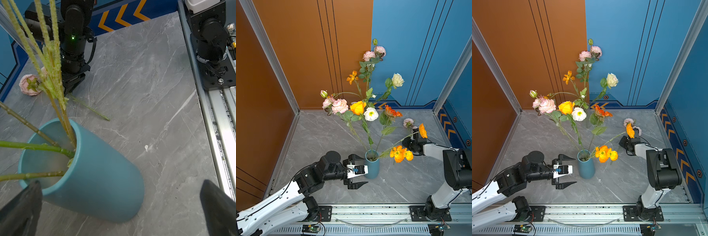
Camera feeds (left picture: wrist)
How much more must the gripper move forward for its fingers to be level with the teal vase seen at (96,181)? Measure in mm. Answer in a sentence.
For the fingertips to be even with the teal vase seen at (96,181), the arm must advance 53 mm.
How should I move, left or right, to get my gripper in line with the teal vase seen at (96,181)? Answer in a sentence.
Relative to the gripper, the teal vase seen at (96,181) is on the left.
